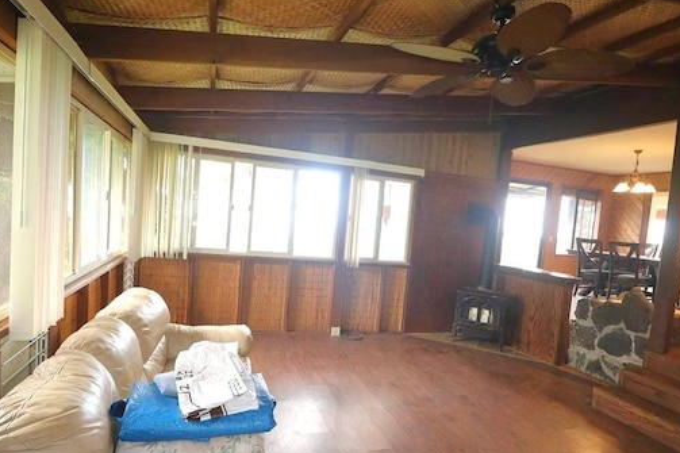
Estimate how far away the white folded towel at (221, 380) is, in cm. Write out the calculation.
Opposite edges: (175, 383), (254, 384)
Physical size ≈ 29.8 cm
Apparent size = √((254 - 175)² + (384 - 383)²) = 79 px
Focal length ≈ 410 px
Depth = focal length × physical size / apparent size = 410 × 29.8 / 79 = 154.7 cm
